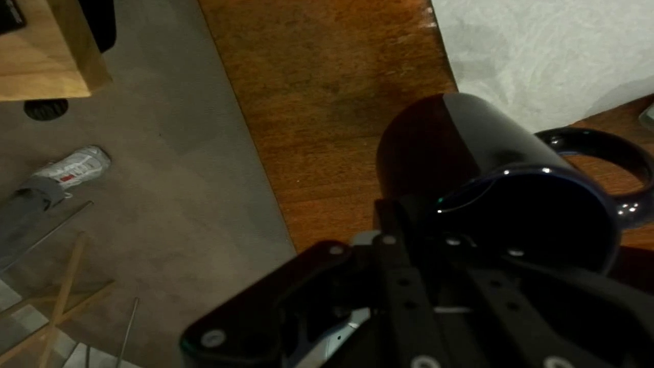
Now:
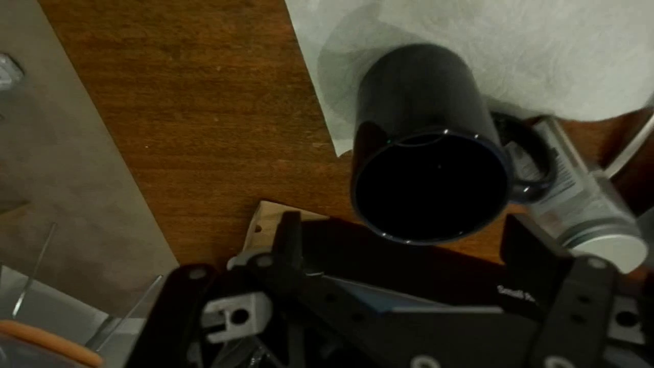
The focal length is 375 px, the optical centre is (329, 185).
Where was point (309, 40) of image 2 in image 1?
[459, 57]
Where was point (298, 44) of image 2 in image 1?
[447, 60]
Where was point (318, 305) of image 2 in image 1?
on the gripper
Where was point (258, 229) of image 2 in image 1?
hidden
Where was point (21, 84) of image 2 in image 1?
[110, 171]
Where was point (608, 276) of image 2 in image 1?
on the gripper
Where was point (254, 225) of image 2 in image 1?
hidden
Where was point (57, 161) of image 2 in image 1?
[140, 237]
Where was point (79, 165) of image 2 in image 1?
[159, 238]
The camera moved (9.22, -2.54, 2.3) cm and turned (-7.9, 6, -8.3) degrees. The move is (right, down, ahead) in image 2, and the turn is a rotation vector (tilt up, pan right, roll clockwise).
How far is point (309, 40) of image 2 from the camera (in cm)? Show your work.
In image 1: (459, 57)
Lens distortion: small
With the camera's turn undone = (459, 57) rotated by (7.9, -6, 8.3) degrees = (443, 20)
Disparity in x = 443 - 309 = 134 px
Pixels from centre = 443 - 329 = 114 px
Depth = (focal length × move right - pixels from centre × move ahead) / disparity = (375 × 9.22 - 114 × 2.3) / 134 = (3457.5 - 262.2) / 134 = 3195.3 / 134 = 23.8 cm
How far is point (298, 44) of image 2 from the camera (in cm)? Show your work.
In image 1: (447, 60)
Lens distortion: small
With the camera's turn undone = (447, 60) rotated by (7.9, -6, 8.3) degrees = (431, 21)
Disparity in x = 431 - 298 = 133 px
Pixels from centre = 431 - 329 = 102 px
Depth = (focal length × move right - pixels from centre × move ahead) / disparity = (375 × 9.22 - 102 × 2.3) / 133 = (3457.5 - 234.6) / 133 = 3222.9 / 133 = 24.2 cm
